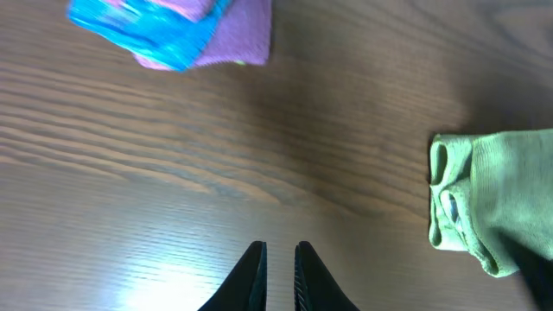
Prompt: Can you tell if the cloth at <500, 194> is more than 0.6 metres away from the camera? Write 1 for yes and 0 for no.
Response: 0

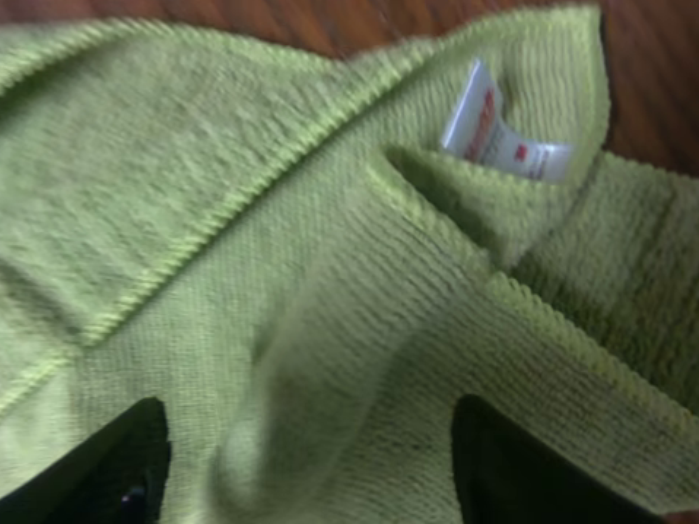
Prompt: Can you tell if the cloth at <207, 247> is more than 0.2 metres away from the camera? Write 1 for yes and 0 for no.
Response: 0

